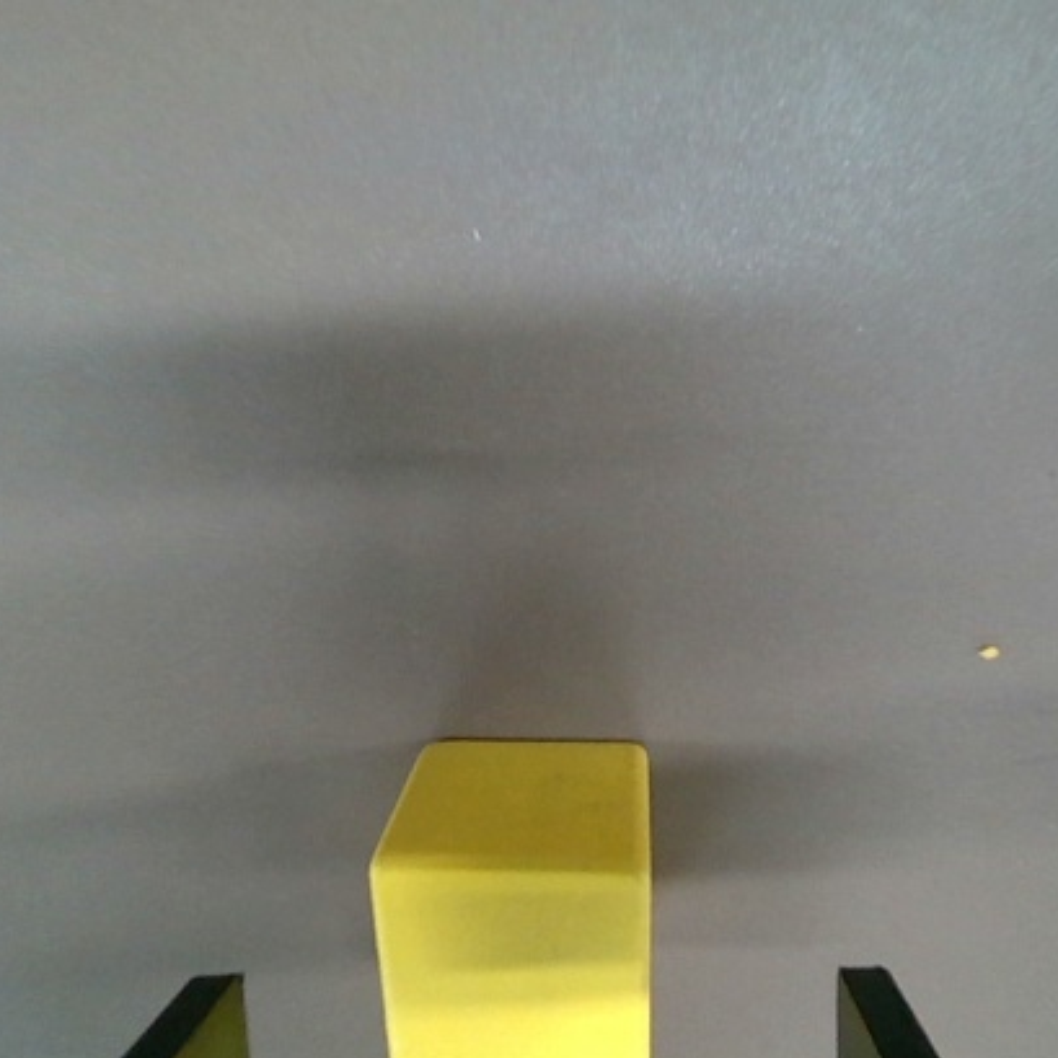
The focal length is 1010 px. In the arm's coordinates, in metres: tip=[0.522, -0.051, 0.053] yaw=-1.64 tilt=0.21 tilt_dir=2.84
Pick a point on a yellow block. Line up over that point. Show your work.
Yellow block: pixel (513, 852)
Spot straight below the gripper: (552, 925)
Error right in the image ≈ -0.007 m
Error up in the image ≈ 0.012 m
Image right, in the arm's axes = (cos(yaw), sin(yaw)) = (cos(-1.64), sin(-1.64)) = (-0.069, -0.998)
Image up, in the arm's axes = (-sin(yaw), cos(yaw)) = (0.998, -0.069)
Move = error right × image right + error up × image up = -0.007 × (-0.069, -0.998) + 0.012 × (0.998, -0.069) = (0.012, 0.006) m
Target = tip + move = (0.522, -0.051) + (0.012, 0.006) = (0.534, -0.045) m
Distance to move = √(0.012² + 0.006²) = 0.013 m
Lined up to begin with (within 0.02 m)? 0.013 < 0.02, so yes
